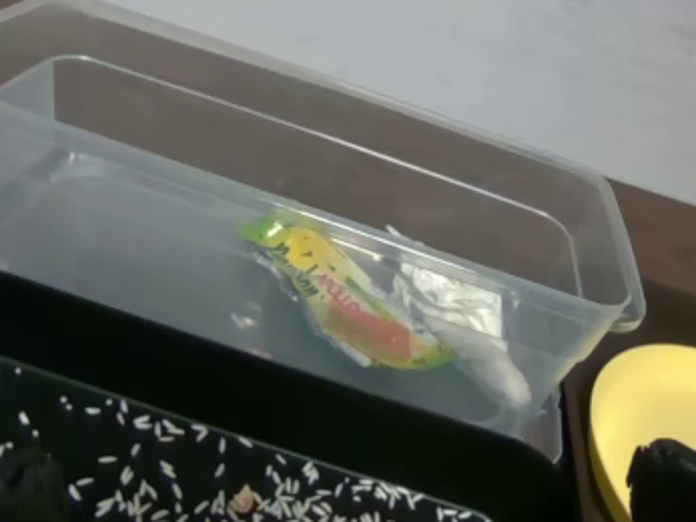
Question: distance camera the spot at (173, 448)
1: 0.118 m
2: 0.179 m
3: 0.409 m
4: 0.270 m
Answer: 4: 0.270 m

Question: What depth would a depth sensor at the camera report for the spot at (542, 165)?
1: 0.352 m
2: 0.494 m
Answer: 1: 0.352 m

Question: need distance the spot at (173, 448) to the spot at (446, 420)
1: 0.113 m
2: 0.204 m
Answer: 1: 0.113 m

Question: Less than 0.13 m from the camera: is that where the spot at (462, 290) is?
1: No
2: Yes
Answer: 1: No

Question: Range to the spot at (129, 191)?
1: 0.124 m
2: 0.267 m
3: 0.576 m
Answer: 2: 0.267 m

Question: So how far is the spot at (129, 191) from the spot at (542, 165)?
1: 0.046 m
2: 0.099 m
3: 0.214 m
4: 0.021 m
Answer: 3: 0.214 m

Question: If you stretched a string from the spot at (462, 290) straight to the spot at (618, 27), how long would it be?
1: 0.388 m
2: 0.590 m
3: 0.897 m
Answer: 1: 0.388 m

